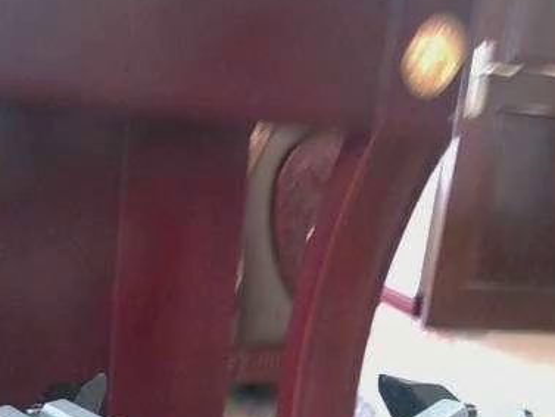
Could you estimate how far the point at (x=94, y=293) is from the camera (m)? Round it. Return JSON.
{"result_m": 0.79}
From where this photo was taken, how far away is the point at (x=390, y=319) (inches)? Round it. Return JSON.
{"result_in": 85}
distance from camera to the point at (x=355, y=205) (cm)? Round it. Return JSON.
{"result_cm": 48}
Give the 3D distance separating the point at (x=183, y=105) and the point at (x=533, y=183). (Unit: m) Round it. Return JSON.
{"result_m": 1.95}
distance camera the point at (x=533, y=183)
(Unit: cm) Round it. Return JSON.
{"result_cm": 210}
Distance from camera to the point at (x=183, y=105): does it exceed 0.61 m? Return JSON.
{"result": false}
